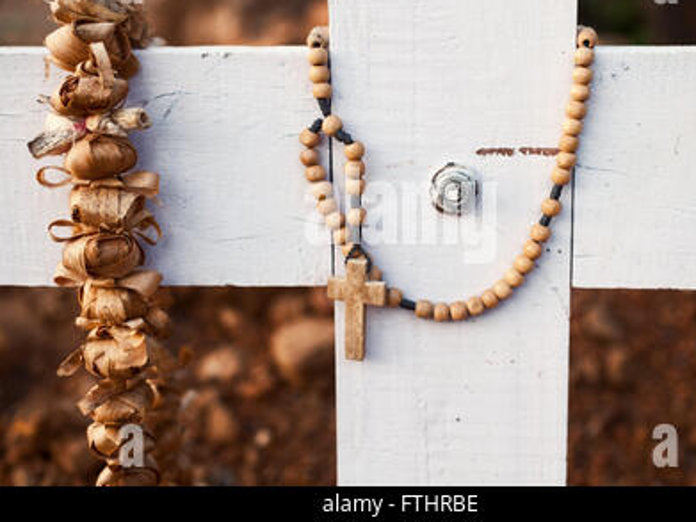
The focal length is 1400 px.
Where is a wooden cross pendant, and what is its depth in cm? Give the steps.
Pixel: (356, 303)
Edges: (355, 358), (356, 259)
Span in pixels = √((356 - 355)² + (358 - 259)²) = 99 px
True span ≈ 4.1 cm
Depth = focal length × true span / span in pixels = 1400 × 4.1 / 99 = 58.0 cm
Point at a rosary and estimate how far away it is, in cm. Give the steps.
Pixel: (349, 223)
Edges: (339, 244), (584, 113)
Span in pixels = √((584 - 339)² + (244 - 113)²) = 278 px
True span ≈ 11.3 cm
Depth = focal length × true span / span in pixels = 1400 × 11.3 / 278 = 56.9 cm
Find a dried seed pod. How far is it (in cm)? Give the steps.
Pixel: (102, 255)
Edges: (63, 257), (143, 253)
Span in pixels = √((143 - 63)² + (257 - 253)²) = 80 px
True span ≈ 3.2 cm
Depth = focal length × true span / span in pixels = 1400 × 3.2 / 80 = 56.0 cm
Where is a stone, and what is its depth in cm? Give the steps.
Pixel: (303, 348)
Edges: (276, 366), (331, 325)
Span in pixels = √((331 - 276)² + (366 - 325)²) = 69 px
True span ≈ 4.4 cm
Depth = focal length × true span / span in pixels = 1400 × 4.4 / 69 = 89.3 cm
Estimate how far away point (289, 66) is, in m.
0.560
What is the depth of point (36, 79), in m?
0.568
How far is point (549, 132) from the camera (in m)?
0.558
